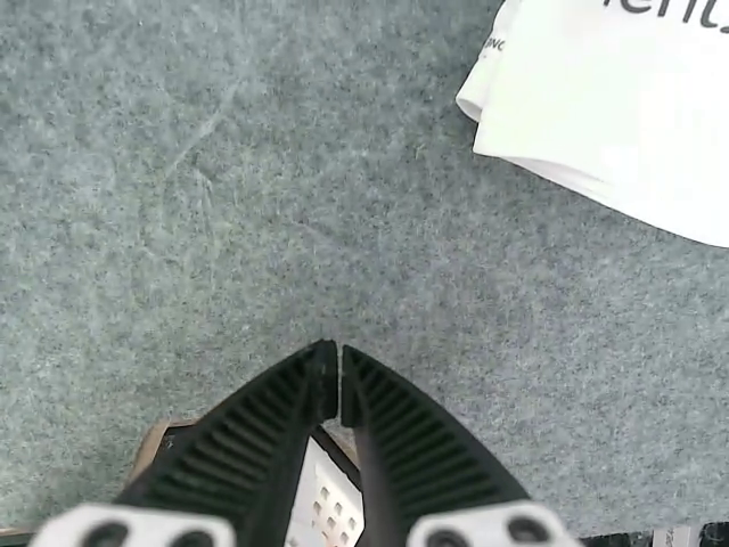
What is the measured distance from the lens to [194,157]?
20.5cm

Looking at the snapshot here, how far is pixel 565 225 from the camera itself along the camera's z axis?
220 millimetres

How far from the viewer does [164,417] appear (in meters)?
0.237

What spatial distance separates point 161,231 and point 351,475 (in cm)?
14.2

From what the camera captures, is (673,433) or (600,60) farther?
(673,433)

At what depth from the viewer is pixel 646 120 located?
7.06 inches

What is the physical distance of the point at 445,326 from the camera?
0.231m

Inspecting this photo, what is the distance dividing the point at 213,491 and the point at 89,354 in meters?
0.176

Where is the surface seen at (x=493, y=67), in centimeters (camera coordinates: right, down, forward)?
(4.2, -7.2, 18.1)

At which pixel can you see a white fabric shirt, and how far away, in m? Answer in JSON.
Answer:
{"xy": [616, 103], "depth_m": 0.177}

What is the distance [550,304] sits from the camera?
0.230m

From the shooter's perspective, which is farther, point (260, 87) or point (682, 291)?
point (682, 291)

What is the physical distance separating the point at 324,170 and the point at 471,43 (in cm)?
7.5

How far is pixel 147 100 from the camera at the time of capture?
19.9 centimetres

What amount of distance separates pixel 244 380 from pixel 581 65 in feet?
0.606

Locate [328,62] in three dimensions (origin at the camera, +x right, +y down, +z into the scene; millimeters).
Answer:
(-18, -81, 198)

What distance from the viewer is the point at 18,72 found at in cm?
19.4

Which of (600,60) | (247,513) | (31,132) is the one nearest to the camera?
(247,513)
